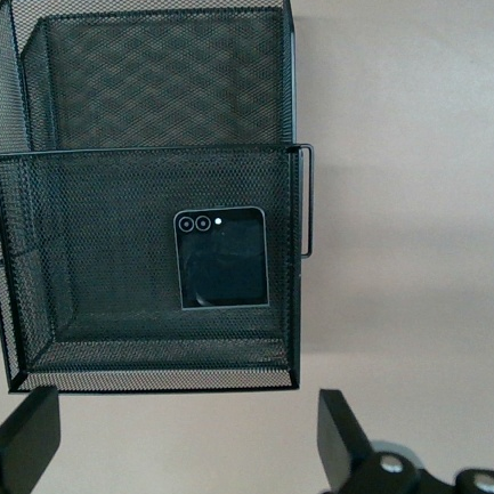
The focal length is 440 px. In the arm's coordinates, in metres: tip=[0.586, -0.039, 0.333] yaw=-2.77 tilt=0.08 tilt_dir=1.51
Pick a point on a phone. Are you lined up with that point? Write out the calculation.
Phone: at (220, 242)
Where the gripper would land: (214, 268)
Gap right in the picture ≈ 0.006 m
Gap up in the picture ≈ 0.020 m
Picture right, in the arm's axes = (cos(yaw), sin(yaw)) = (cos(-2.77), sin(-2.77)) = (-0.932, -0.363)
Picture up, in the arm's axes = (-sin(yaw), cos(yaw)) = (0.363, -0.932)
Move = gap right × picture right + gap up × picture up = 0.006 × (-0.932, -0.363) + 0.020 × (0.363, -0.932) = (0.002, -0.021) m
New position = tip + move = (0.586, -0.039) + (0.002, -0.021) = (0.588, -0.060) m
Distance to move = √(0.002² + (-0.021)²) = 0.021 m
Lined up (within 0.02 m)? 0.021 ≥ 0.02, so no
